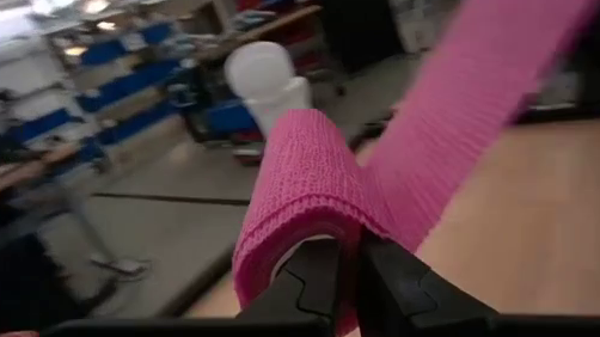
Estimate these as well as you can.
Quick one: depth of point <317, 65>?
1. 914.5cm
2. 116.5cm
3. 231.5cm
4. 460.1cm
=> 4
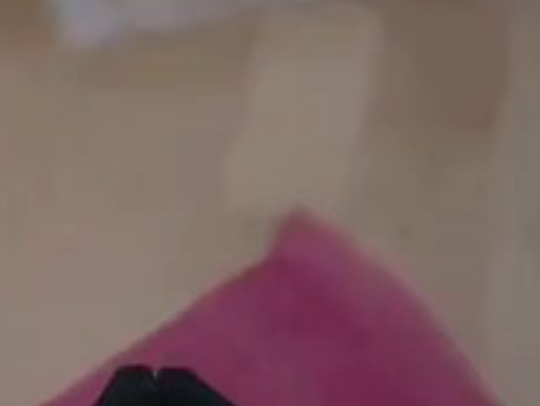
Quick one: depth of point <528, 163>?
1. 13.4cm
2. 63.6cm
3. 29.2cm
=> 3
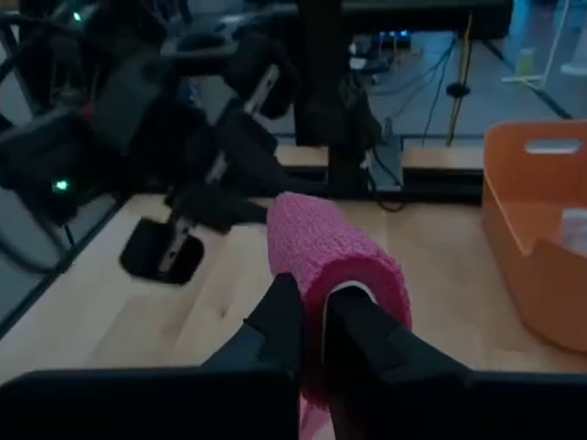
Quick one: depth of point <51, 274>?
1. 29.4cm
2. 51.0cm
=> 2
